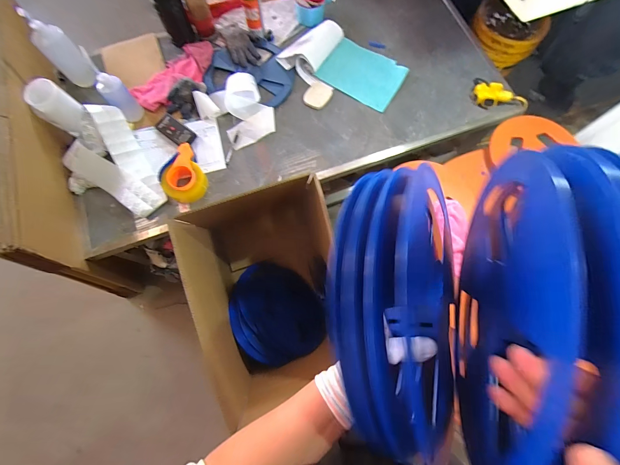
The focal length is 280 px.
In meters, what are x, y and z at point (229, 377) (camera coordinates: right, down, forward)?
(-0.214, 0.384, 0.752)

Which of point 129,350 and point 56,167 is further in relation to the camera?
point 129,350

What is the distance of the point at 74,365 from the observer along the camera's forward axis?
1185 millimetres

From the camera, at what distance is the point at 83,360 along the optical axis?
47.22 inches

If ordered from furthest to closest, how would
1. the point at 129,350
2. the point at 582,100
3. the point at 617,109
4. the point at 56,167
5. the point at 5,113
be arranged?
the point at 582,100, the point at 129,350, the point at 617,109, the point at 56,167, the point at 5,113

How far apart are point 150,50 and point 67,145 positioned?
494mm

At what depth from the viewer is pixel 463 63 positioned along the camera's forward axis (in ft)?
3.507

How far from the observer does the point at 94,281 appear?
38.82 inches

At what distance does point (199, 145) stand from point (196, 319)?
1.947 feet

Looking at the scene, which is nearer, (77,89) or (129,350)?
(77,89)

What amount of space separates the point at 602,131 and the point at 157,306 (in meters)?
1.940

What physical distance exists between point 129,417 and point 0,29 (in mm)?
1726

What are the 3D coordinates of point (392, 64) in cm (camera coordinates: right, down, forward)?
(30.5, -62.2, 105.5)

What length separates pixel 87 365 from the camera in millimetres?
1230

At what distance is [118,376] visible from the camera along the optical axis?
1362 mm

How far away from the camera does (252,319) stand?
97.4cm

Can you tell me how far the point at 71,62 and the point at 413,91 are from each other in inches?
47.77

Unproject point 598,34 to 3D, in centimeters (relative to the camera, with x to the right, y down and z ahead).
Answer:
(141.5, -97.1, 139.3)

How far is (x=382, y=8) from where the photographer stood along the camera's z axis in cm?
114.9

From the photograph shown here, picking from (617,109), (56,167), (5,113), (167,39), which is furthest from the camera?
(167,39)

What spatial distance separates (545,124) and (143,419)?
223.8cm

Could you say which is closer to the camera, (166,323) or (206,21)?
(206,21)

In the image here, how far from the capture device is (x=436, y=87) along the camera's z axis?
1.048 metres
